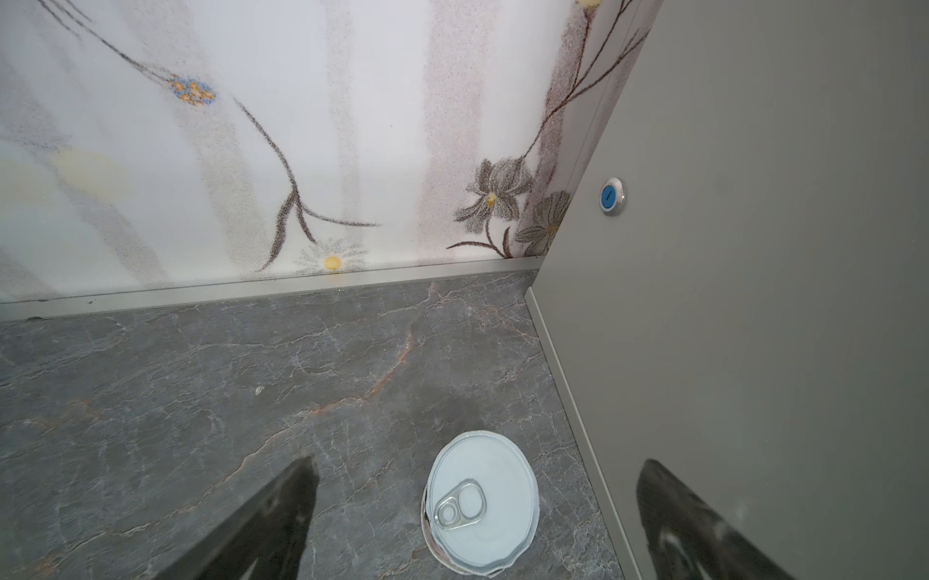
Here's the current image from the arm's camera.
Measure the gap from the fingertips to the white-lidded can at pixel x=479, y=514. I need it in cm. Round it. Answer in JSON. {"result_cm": 14}
